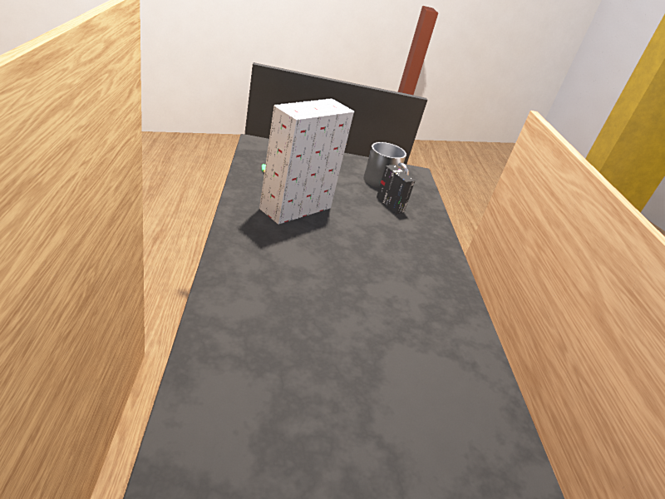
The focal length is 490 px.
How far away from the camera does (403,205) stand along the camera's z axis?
115.1cm

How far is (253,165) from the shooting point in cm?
120.7

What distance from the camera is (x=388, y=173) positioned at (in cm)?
115.1

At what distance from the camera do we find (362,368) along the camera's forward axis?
0.746m

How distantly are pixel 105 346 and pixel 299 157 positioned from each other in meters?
0.783

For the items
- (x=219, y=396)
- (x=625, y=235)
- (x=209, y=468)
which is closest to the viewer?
(x=209, y=468)

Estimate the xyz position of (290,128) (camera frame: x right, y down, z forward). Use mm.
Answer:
(-77, -222, 906)

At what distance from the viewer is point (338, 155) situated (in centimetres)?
103.0

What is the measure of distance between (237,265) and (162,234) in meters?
1.717

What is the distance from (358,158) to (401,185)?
0.282 meters

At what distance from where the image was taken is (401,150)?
4.107ft

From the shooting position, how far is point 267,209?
103.0 centimetres

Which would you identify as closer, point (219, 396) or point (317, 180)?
point (219, 396)

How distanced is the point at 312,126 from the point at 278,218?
0.199 m

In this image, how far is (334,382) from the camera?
714mm

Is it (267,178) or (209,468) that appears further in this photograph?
(267,178)

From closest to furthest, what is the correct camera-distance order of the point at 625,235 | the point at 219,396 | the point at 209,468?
the point at 209,468
the point at 219,396
the point at 625,235

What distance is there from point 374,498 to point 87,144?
83.0 centimetres

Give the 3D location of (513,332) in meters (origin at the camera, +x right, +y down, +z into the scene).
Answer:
(0.456, 0.208, 1.244)

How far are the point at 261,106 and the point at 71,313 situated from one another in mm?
865

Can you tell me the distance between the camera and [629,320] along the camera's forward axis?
868mm

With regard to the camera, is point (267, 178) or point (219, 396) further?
point (267, 178)

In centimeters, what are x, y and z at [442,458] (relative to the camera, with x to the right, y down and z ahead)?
(14.5, 27.5, 64.9)
